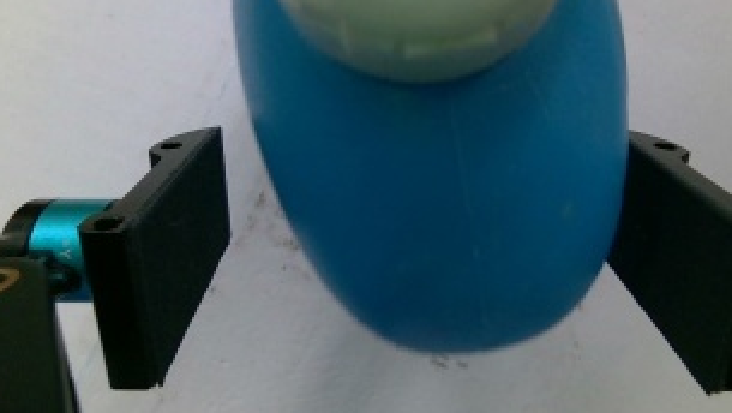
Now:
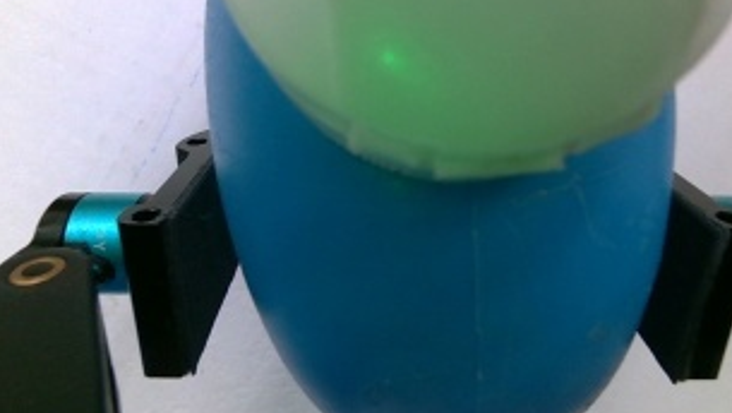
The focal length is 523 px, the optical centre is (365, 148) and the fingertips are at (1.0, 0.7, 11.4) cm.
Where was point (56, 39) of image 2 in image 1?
[95, 68]
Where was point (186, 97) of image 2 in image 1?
[215, 109]
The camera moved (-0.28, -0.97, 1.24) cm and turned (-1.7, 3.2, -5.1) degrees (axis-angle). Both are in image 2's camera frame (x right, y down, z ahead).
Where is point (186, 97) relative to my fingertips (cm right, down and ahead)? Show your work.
Match in image 1: (215, 109)
Lens distortion: small
Without the rotation = (215, 109) rotated by (1.7, -3.2, 5.1) degrees = (187, 78)
Shift in y = 78 - 97 = -19 px
Pixels from centre = 78 - 148 = -70 px
Depth = (focal length * move down - pixels from centre * move ahead) / shift = (523 * (-0.97) - (-70) * 1.24) / (-19) = (-507.31 - (-86.8)) / (-19) = -420.51 / (-19) = 22.1 cm
Right of the camera = (x - centre x) * depth / focal length = (186 - 365) * 22.1 / 523 = -7.6 cm
Down from the camera = (y - centre y) * depth / focal length = (97 - 148) * 22.1 / 523 = -2.2 cm
From the fingertips = (right, down, depth) - fingertips = (-7.6, -2.2, 22.1) - (1.0, 0.7, 11.4) = (-8.6, -2.9, 10.7) cm
Would closing now pinch that exact spot? no
